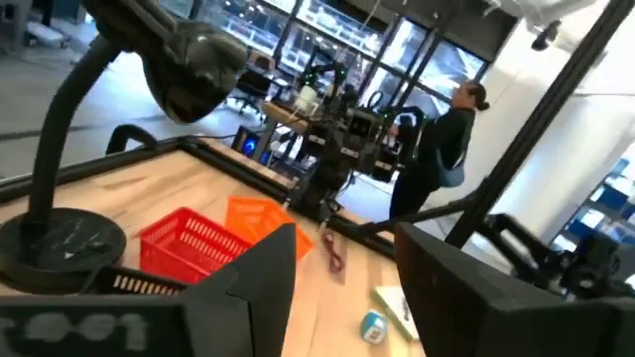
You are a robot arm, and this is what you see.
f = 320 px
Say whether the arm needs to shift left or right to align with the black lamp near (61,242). Aligning the TCP with the black lamp near (61,242) requires a shift to the left.
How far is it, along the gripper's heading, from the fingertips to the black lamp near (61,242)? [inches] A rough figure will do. The forward offset of the black lamp near (61,242) from the gripper's fingertips along the gripper's pointing direction is 9 in.
